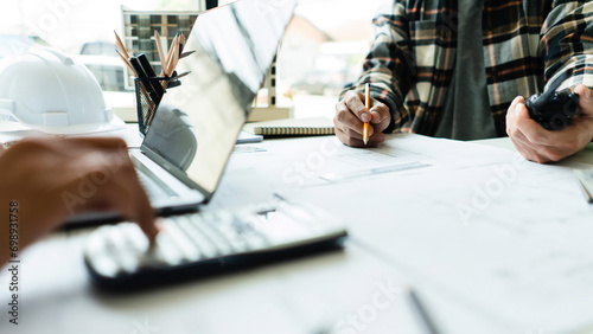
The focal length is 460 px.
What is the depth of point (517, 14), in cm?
101.5
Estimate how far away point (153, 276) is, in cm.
36.4
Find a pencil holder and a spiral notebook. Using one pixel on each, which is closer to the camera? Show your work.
Pencil holder: pixel (151, 98), depth ≈ 80.8 cm
Spiral notebook: pixel (292, 127), depth ≈ 91.1 cm
Comparison: 80.8 < 91.1
Closer to the camera: pencil holder
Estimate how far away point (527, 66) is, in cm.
101.4
